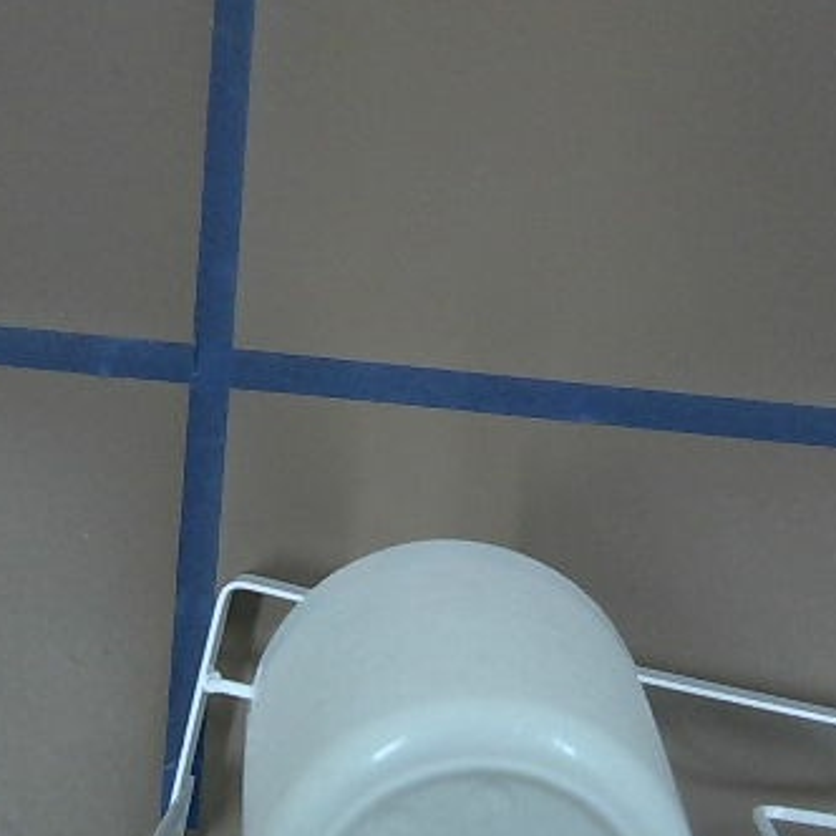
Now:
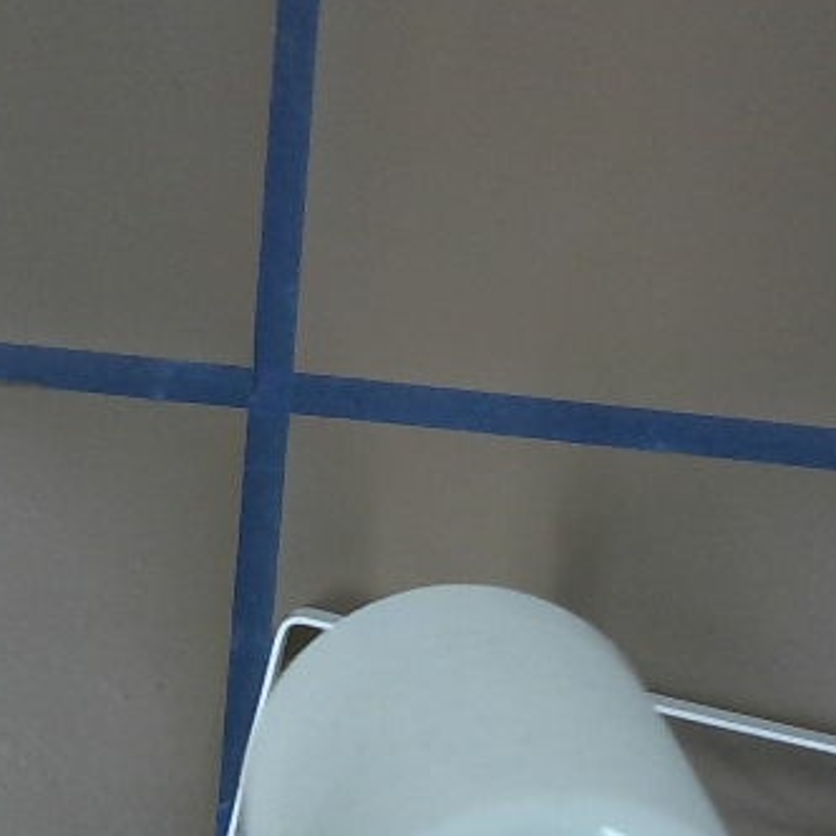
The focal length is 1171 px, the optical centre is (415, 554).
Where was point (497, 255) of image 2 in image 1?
[427, 235]
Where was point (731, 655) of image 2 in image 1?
[653, 616]
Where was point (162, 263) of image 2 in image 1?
[105, 243]
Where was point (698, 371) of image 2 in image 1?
[619, 345]
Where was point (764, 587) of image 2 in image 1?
[683, 551]
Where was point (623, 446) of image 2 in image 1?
[548, 418]
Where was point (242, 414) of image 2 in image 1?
[184, 389]
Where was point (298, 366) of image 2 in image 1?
[238, 342]
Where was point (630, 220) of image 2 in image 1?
[553, 202]
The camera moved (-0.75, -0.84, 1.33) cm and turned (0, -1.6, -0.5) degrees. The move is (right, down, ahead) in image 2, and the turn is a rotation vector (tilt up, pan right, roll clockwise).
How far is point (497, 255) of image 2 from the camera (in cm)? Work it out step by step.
In image 1: (427, 235)
Lens distortion: small
With the camera's turn undone = (427, 235) rotated by (0, 1.6, 0.5) degrees = (463, 235)
Shift in x = 463 - 497 = -34 px
Pixels from centre = 463 - 415 = 48 px
Depth = (focal length * move right - pixels from centre * move ahead) / shift = (1171 * (-0.75) - 48 * 1.33) / (-34) = (-878.25 - 63.84) / (-34) = -942.09 / (-34) = 27.7 cm
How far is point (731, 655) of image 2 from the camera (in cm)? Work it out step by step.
In image 1: (653, 616)
Lens distortion: small
With the camera's turn undone = (653, 616) rotated by (0, 1.6, 0.5) degrees = (687, 619)
Shift in x = 687 - 731 = -44 px
Pixels from centre = 687 - 415 = 272 px
Depth = (focal length * move right - pixels from centre * move ahead) / shift = (1171 * (-0.75) - 272 * 1.33) / (-44) = (-878.25 - 361.76) / (-44) = -1240.01 / (-44) = 28.2 cm
